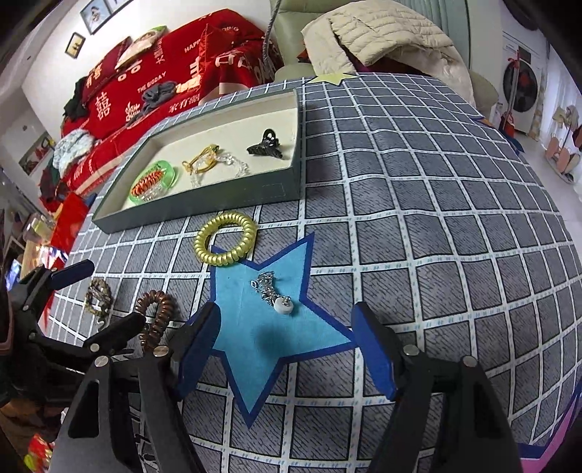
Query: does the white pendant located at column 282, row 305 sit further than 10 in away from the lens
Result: No.
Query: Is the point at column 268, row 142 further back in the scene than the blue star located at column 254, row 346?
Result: Yes.
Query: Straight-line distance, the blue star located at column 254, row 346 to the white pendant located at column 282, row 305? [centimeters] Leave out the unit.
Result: 3
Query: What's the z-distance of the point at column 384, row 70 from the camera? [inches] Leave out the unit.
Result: 18
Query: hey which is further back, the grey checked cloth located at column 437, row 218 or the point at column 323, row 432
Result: grey checked cloth located at column 437, row 218
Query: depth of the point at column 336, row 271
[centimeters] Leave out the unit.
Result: 15
